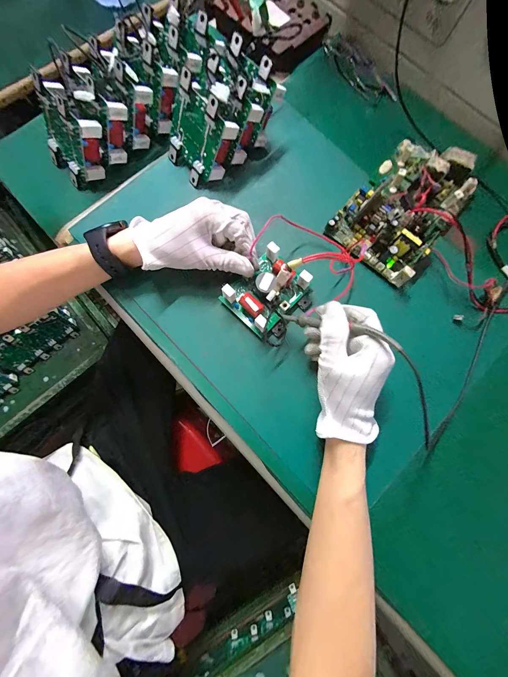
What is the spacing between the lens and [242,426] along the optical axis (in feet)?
0.98

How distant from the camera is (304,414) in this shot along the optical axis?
292mm

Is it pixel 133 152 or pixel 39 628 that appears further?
pixel 133 152

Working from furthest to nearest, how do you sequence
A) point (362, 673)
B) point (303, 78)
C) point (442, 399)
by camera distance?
point (303, 78)
point (442, 399)
point (362, 673)

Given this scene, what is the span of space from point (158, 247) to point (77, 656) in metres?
0.38

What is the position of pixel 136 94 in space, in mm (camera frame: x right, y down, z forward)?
(-142, -295, 313)

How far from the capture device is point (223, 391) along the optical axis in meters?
0.30

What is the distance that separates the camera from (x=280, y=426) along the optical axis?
293 mm

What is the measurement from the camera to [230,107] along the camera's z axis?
30.5cm

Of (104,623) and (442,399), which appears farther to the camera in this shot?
(104,623)

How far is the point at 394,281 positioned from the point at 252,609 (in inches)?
32.35

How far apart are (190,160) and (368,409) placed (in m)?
0.37

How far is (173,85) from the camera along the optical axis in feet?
1.09

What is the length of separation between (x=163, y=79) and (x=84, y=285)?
0.27 m

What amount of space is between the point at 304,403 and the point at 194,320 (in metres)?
0.16

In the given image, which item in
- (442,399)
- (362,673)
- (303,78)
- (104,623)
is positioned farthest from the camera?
(303,78)

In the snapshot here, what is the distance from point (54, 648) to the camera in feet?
0.73

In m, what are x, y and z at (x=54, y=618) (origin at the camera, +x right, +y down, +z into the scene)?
(-0.186, 0.261, 0.242)

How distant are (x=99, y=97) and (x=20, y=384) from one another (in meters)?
0.64

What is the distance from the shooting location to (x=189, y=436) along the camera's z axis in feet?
1.96

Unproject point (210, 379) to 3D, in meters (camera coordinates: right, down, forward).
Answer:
(-0.051, 0.048, 0.304)

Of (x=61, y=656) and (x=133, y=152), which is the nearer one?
(x=61, y=656)

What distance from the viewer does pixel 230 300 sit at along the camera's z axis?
12.07 inches
